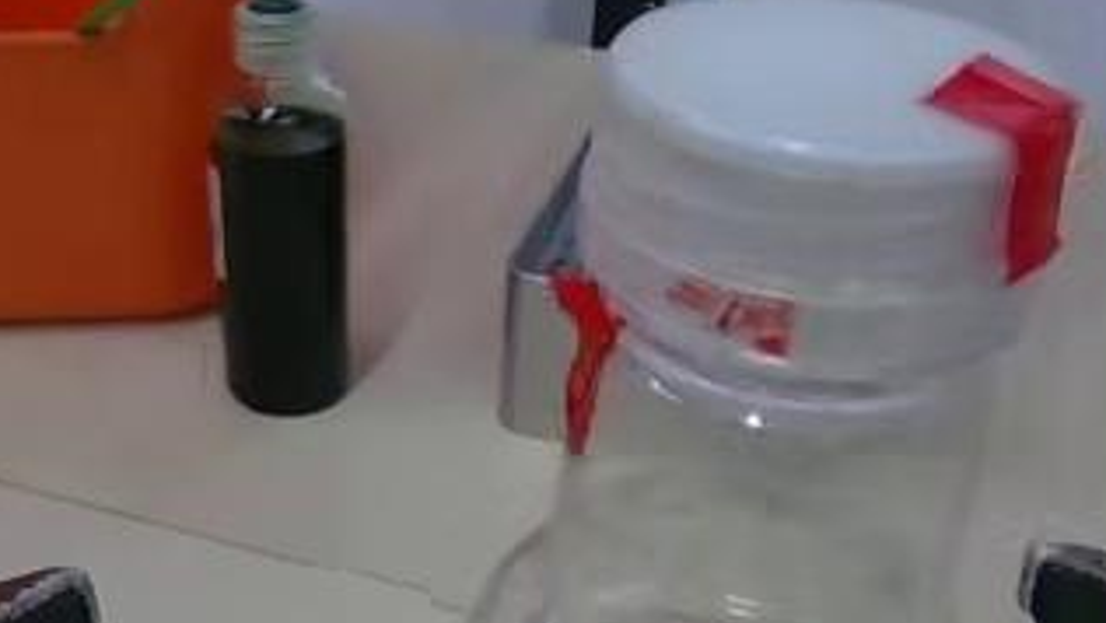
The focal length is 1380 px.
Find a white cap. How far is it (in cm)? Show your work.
Location: (792, 222)
Endpoints: (589, 157), (1001, 218)
Size in the image = √((1001 - 589)² + (218 - 157)²) = 416 px
Real size ≈ 3.1 cm
Distance from the camera = focal length × real size / size in the image = 1380 × 3.1 / 416 = 10.3 cm
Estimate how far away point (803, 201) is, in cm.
9.7
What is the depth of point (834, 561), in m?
0.116
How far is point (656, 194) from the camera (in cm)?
10.2
